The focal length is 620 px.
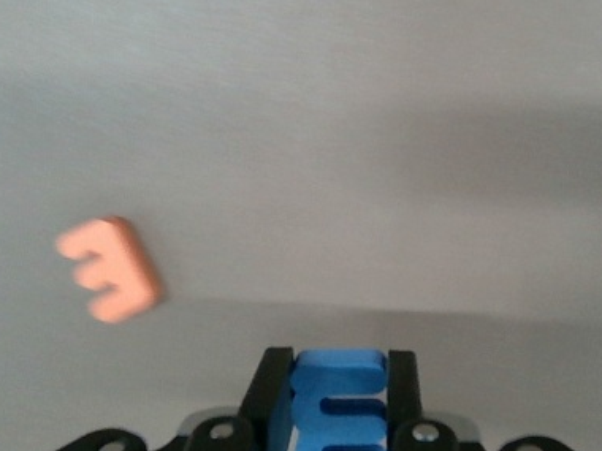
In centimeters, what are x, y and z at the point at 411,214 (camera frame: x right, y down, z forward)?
(3.5, -0.4, 19.4)

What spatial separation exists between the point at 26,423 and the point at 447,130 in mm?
181

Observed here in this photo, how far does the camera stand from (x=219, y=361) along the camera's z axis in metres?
0.218

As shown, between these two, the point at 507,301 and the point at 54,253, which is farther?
the point at 54,253

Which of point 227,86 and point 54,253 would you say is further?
point 54,253

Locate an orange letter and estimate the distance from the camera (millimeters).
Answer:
[111,269], 209 millimeters

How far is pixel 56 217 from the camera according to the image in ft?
0.715

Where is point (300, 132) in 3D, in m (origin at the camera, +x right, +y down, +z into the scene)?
(0.000, -0.030, 0.195)

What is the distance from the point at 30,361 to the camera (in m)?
0.232

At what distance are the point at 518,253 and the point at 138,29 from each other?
140 millimetres

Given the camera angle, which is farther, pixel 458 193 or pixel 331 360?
pixel 458 193

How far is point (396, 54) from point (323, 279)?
7.6 cm

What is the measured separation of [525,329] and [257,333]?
0.290 feet

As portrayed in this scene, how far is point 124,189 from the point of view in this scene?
8.29 inches

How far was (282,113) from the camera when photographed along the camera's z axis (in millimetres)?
195

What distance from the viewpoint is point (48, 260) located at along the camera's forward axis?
0.222 m

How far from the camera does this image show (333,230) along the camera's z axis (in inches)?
7.86

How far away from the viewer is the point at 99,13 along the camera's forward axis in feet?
0.653
